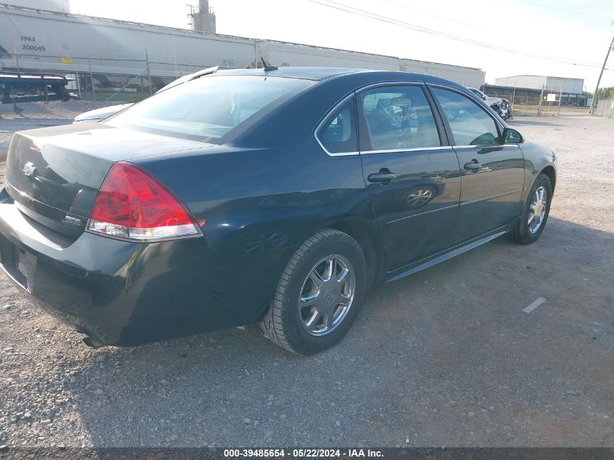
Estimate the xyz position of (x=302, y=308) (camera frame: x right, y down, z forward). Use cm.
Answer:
(-3, 47, 286)

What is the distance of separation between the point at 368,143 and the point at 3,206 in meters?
2.20

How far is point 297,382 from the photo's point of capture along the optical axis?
104 inches

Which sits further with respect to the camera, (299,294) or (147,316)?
(299,294)

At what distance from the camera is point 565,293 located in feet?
12.9

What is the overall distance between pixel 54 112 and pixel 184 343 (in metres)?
19.2

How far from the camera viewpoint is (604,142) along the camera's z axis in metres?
17.2

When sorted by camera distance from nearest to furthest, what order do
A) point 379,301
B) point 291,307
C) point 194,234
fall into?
point 194,234, point 291,307, point 379,301

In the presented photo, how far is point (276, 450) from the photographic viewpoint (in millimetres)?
2168

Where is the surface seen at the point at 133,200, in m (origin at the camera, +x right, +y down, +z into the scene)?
(-0.76, -0.13, 2.10)

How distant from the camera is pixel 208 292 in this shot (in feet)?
7.55

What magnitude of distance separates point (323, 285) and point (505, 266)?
2.42 m

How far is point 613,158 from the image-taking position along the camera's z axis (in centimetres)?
1225

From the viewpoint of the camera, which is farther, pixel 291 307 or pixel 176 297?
pixel 291 307

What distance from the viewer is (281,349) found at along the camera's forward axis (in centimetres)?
297

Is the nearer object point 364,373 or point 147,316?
point 147,316

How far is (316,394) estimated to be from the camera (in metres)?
2.55

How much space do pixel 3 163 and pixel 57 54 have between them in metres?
15.6

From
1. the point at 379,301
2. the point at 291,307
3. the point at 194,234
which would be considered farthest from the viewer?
the point at 379,301

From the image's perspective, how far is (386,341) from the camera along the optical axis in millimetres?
3111

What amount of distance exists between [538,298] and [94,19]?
933 inches

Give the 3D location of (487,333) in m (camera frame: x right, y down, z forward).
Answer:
(1.23, 0.70, 3.26)

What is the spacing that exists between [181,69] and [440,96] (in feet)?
79.2
